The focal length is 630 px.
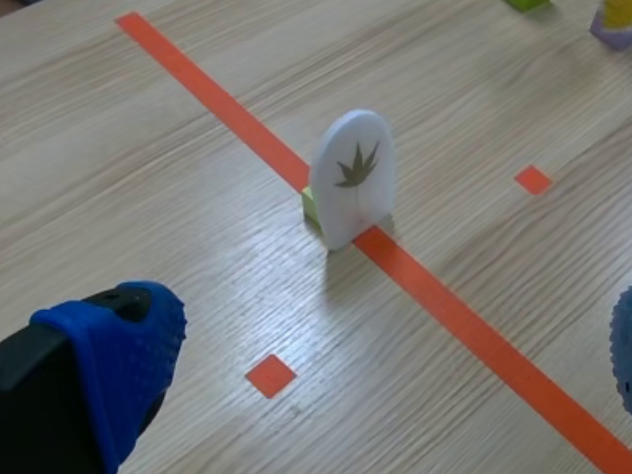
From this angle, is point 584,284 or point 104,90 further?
point 104,90

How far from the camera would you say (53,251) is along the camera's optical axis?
383 mm

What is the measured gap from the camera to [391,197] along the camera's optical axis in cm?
38.6

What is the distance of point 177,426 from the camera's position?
31.7 cm

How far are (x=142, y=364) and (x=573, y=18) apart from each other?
51.0cm

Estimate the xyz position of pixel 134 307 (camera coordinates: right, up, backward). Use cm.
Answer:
(-2.9, -1.1, -10.2)

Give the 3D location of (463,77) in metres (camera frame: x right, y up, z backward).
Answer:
(0.109, 0.117, -0.468)

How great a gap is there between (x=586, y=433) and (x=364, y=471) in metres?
0.116

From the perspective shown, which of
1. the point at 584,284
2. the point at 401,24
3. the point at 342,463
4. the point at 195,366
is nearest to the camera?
the point at 342,463

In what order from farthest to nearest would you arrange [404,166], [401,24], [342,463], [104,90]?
[401,24] > [104,90] > [404,166] > [342,463]

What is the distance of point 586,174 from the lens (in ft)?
1.349

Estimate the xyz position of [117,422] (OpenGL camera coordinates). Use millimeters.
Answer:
(-31, -29, -97)

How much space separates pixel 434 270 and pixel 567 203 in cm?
10.3

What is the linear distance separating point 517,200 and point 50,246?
29.1cm

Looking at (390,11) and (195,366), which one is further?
(390,11)

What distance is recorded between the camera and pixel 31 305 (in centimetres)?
36.2

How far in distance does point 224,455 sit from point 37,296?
0.485 feet

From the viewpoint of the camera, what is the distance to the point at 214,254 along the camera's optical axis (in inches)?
14.92

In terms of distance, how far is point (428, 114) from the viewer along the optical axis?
446 millimetres

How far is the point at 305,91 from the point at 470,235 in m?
0.164

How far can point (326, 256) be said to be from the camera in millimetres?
377

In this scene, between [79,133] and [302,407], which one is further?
[79,133]

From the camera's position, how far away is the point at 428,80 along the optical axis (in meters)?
0.466
